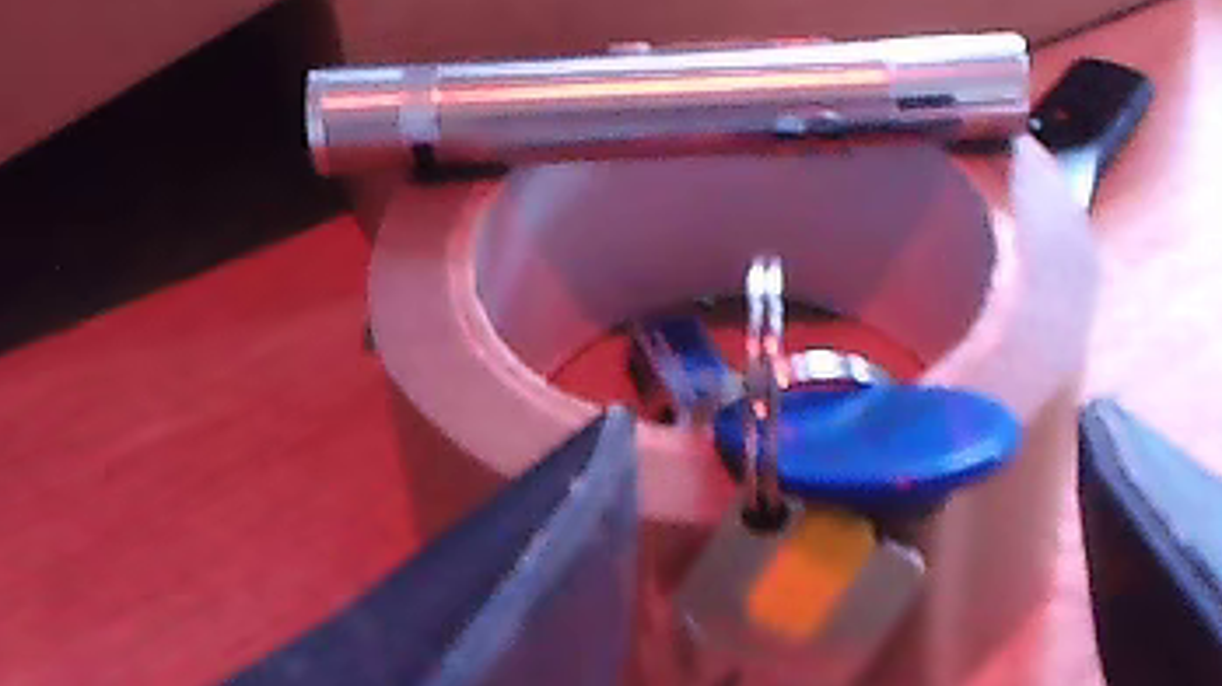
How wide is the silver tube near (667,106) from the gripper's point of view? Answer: approx. 1.5cm
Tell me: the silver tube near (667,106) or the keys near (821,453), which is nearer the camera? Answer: the keys
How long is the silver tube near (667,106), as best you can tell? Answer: approx. 10.8cm
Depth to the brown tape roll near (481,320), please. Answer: approx. 21.6cm
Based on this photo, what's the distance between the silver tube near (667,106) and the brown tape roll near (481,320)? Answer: approx. 4.3cm
